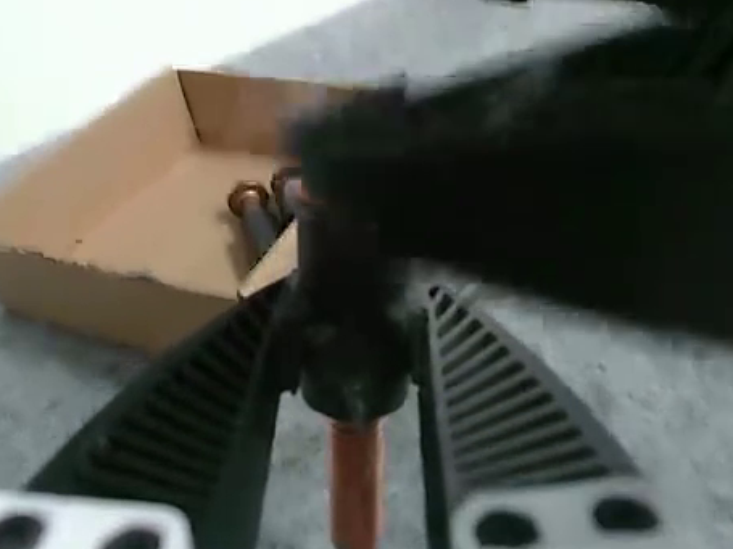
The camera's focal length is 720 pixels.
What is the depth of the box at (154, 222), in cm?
34.2
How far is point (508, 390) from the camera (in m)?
0.096
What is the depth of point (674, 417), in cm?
24.1
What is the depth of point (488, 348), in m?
0.105
